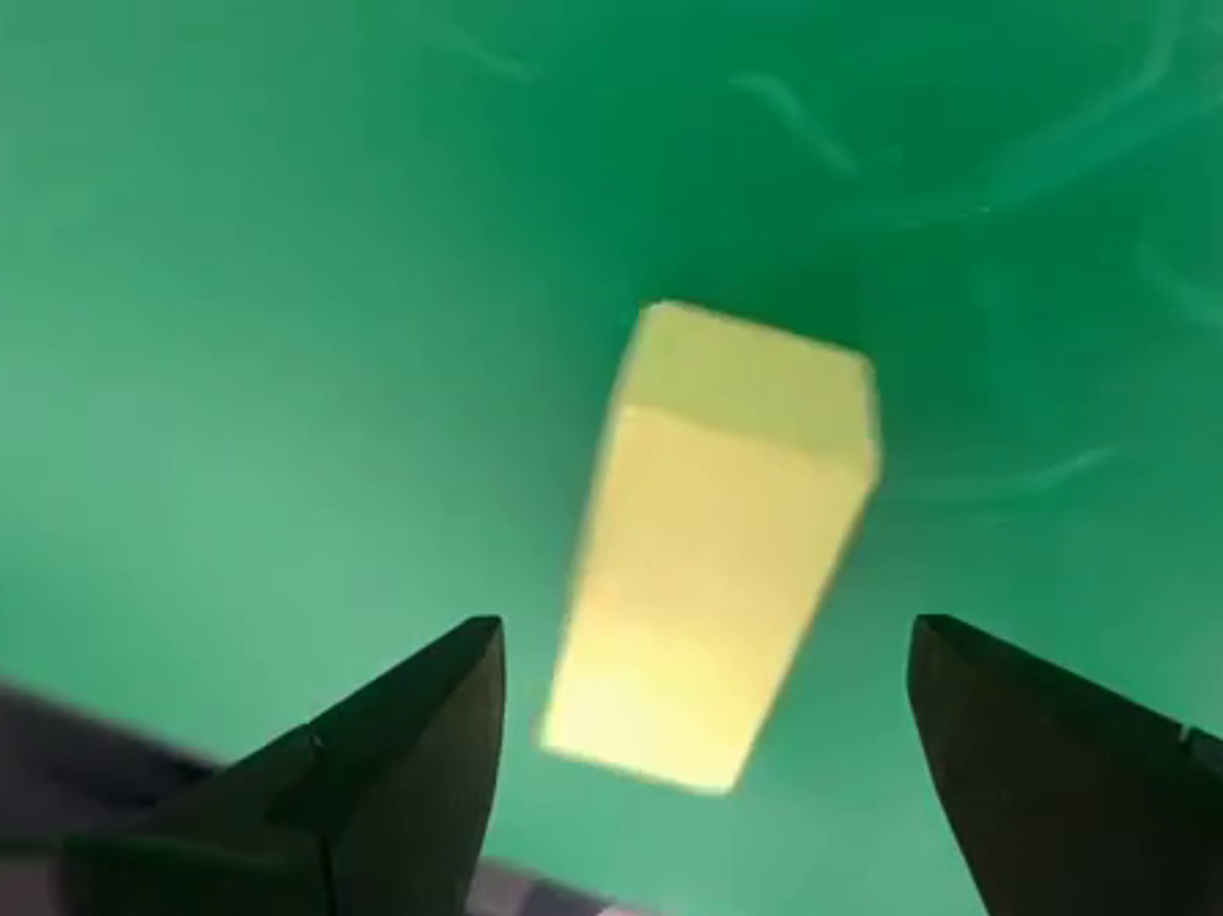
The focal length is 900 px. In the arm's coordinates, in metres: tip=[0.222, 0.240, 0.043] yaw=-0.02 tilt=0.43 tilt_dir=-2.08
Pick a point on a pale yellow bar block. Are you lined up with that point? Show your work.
Pale yellow bar block: pixel (717, 536)
Where the gripper would land: (721, 595)
Gap right in the image ≈ -0.002 m
Gap up in the image ≈ 0.010 m
Image right, in the arm's axes = (cos(yaw), sin(yaw)) = (cos(-0.02), sin(-0.02)) = (1.000, -0.020)
Image up, in the arm's axes = (-sin(yaw), cos(yaw)) = (0.020, 1.000)
Move = gap right × image right + gap up × image up = -0.002 × (1.000, -0.020) + 0.010 × (0.020, 1.000) = (-0.002, 0.010) m
Goal = tip + move = (0.222, 0.240) + (-0.002, 0.010) = (0.220, 0.250) m
Length of the move = √((-0.002)² + 0.010²) = 0.010 m
Lined up (within 0.02 m)? 0.010 < 0.02, so yes
